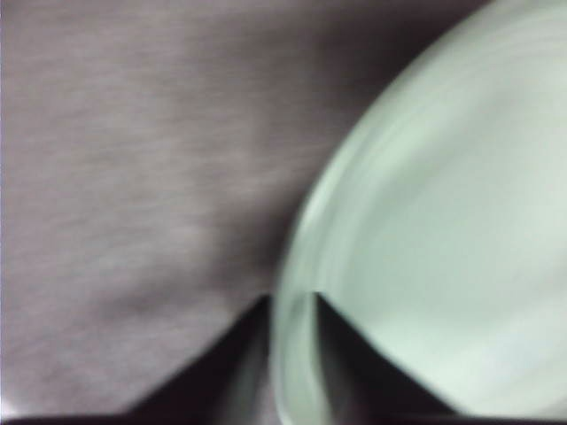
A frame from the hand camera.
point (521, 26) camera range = 121 mm
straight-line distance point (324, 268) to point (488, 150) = 69 mm
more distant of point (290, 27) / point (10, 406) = point (10, 406)
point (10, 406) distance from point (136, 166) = 96 mm
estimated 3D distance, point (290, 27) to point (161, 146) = 50 mm
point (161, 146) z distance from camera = 117 mm
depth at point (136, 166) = 117 mm
